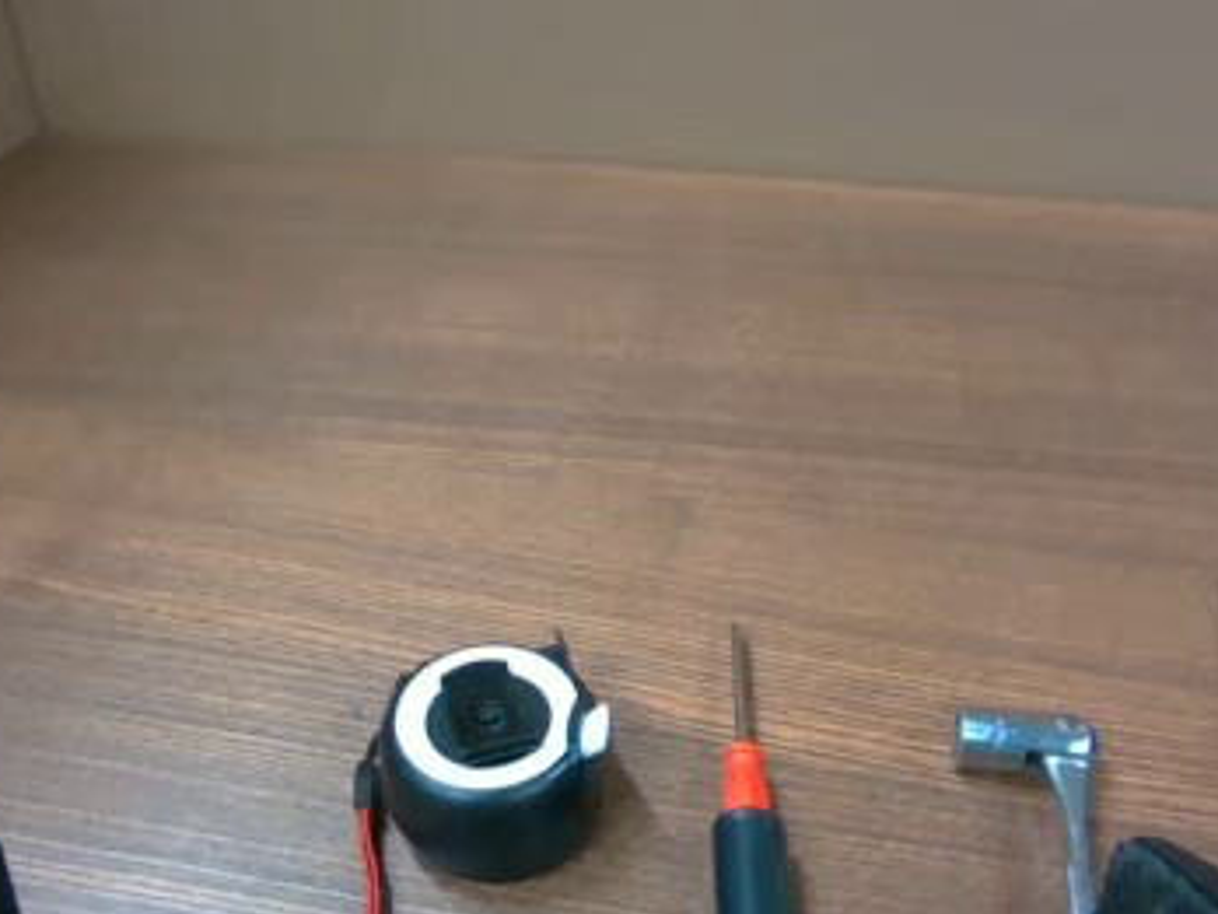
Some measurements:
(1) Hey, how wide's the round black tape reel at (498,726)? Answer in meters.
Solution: 0.052 meters.
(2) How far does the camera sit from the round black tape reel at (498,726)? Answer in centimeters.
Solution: 27.0 centimeters.
